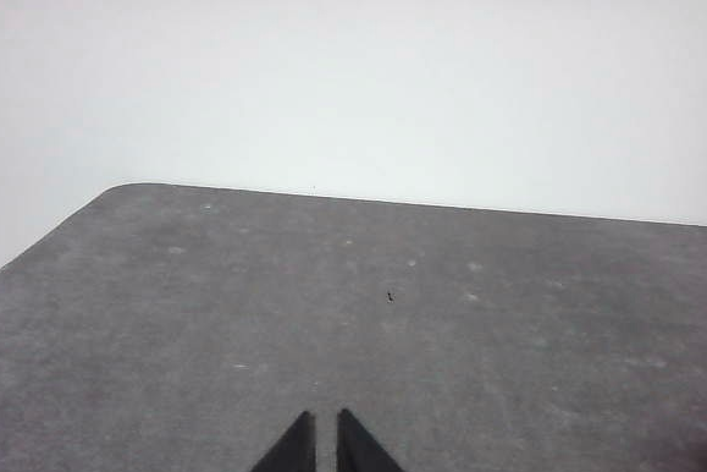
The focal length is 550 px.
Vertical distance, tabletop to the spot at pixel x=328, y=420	0.000 m
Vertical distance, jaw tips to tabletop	0.144 m
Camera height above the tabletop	0.227 m
